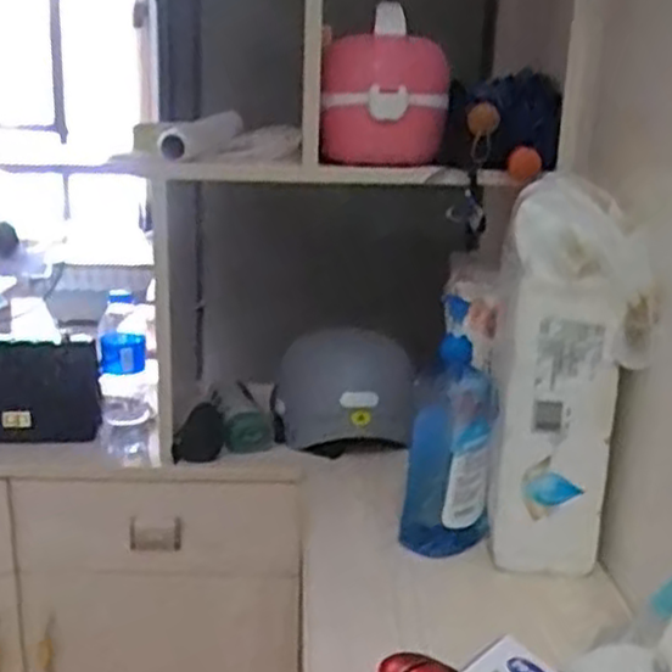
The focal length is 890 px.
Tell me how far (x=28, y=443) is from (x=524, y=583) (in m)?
0.723

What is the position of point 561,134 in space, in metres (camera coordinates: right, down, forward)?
(0.276, -0.246, 1.104)

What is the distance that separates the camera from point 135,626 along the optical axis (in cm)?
126.2

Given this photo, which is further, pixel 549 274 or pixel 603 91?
pixel 603 91

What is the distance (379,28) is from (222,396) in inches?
24.67

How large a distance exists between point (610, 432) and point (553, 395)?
0.072m

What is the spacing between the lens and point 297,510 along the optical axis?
1.219 meters

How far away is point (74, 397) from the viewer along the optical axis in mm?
1248

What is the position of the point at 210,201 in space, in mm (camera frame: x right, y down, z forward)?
(-201, -214, 1412)

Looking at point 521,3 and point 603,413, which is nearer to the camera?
point 603,413

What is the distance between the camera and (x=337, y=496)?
117.5 cm

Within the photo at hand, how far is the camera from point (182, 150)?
1.116m

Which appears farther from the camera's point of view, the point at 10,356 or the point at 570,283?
the point at 10,356

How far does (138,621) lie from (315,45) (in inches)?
32.46

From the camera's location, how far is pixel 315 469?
4.015 ft

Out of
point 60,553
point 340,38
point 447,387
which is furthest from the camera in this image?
point 60,553

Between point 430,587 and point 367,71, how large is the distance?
628 millimetres

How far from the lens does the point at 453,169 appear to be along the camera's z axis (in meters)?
1.100

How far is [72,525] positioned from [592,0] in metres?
0.927

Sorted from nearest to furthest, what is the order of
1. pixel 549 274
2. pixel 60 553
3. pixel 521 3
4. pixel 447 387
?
pixel 549 274, pixel 447 387, pixel 60 553, pixel 521 3

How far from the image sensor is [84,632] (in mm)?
1265

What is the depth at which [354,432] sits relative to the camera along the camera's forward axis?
1234 millimetres

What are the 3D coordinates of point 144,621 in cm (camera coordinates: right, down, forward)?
(-27.7, 41.2, 126.1)
